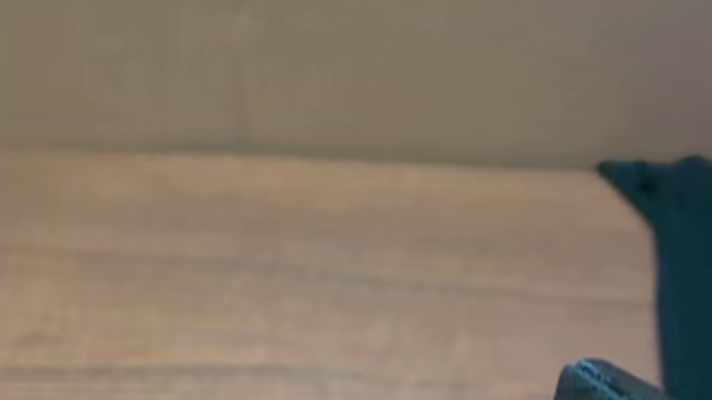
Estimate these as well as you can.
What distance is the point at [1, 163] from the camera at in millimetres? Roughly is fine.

around 633mm

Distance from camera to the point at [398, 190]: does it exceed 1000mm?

no

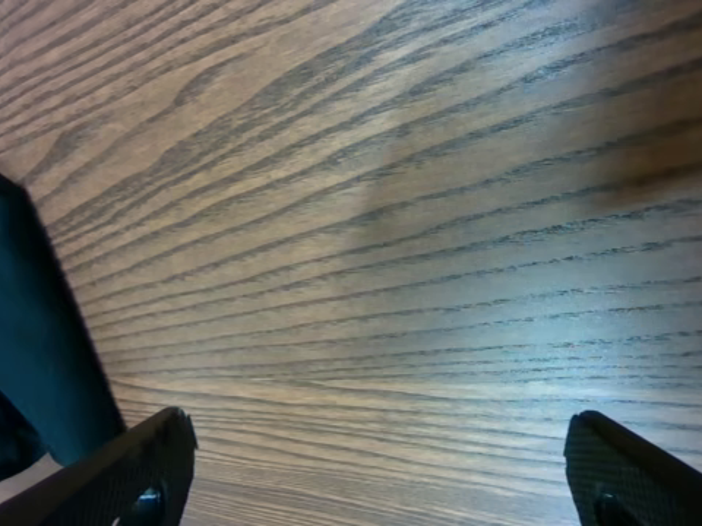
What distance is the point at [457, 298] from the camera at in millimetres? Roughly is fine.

around 145mm

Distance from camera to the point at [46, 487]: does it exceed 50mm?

yes

